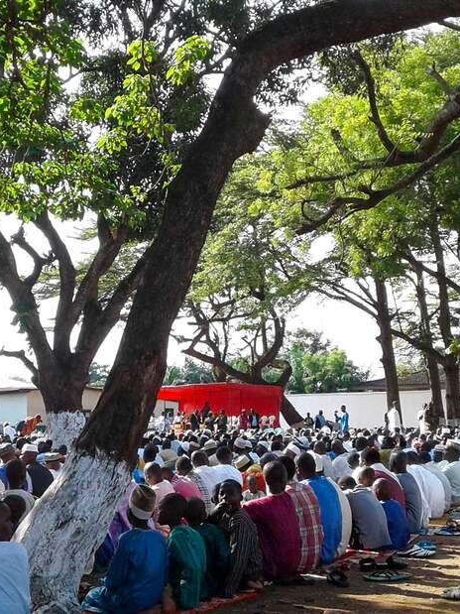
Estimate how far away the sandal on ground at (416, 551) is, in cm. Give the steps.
Edge pixels: (398, 551), (435, 553)
True size ~ 36.4 cm
Size in the image = sqrt((435 - 398)**2 + (553 - 551)**2) = 37 px
Focal length ~ 900 px
Distance from the camera = focal length * true size / size in the image = 900 * 36.4 / 37 = 885.4 cm
